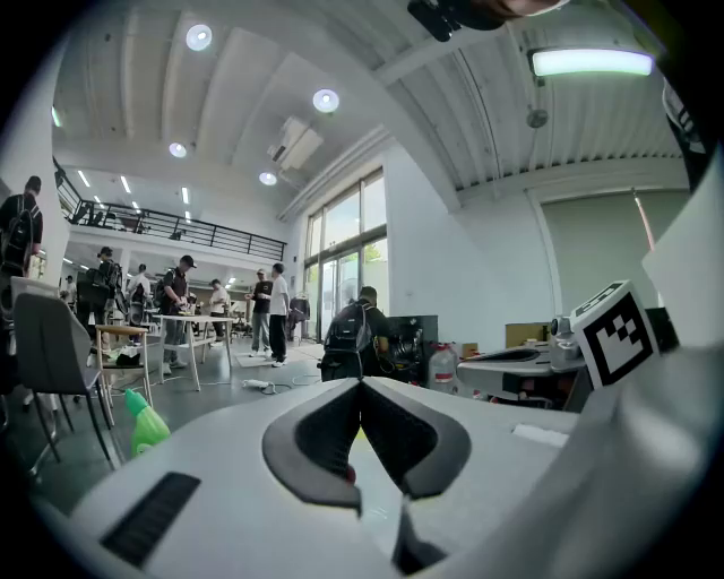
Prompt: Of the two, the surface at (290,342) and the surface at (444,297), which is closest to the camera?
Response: The nearer one is the surface at (444,297).

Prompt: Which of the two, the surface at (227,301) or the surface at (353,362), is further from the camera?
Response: I think the surface at (227,301).

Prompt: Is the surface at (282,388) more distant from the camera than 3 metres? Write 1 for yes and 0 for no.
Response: 0

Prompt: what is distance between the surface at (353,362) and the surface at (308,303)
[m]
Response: I'd say 4.06 metres.

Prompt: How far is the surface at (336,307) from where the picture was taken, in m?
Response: 4.36 metres or so.

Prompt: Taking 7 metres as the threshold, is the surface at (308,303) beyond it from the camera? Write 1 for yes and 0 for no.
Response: 0

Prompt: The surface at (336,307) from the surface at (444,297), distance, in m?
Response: Just about 2.78 metres.

